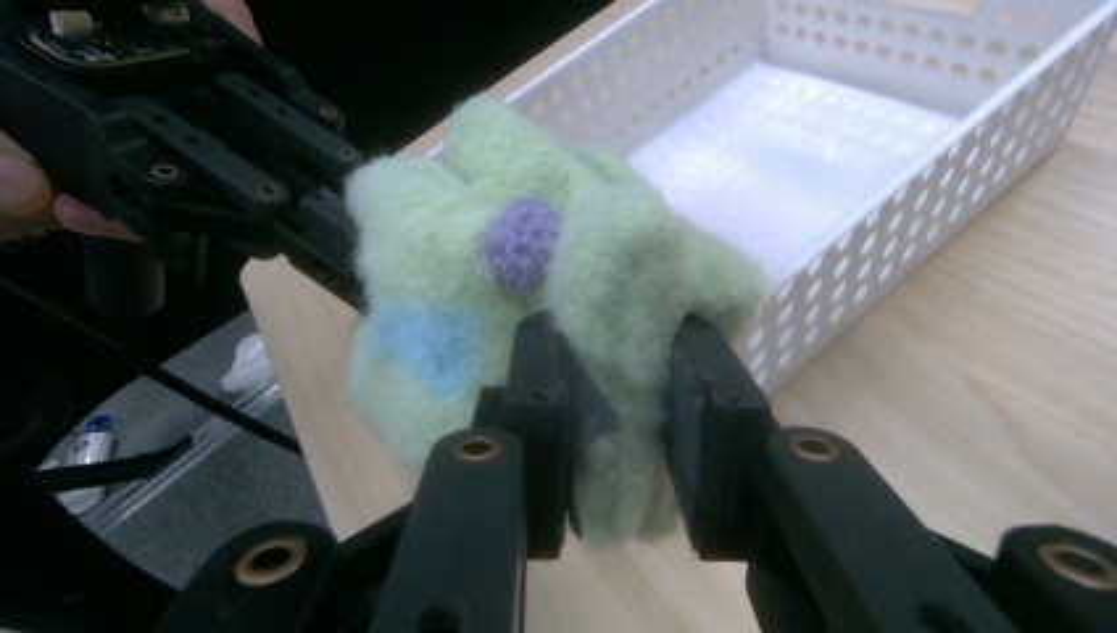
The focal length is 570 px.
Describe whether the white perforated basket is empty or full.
The white basket looks empty.
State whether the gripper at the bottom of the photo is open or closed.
Partly open, around something
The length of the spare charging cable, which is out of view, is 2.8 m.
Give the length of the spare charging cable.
2.8 m
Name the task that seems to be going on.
Handling a fuzzy green object with grippers
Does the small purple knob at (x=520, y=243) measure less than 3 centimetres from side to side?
Yes
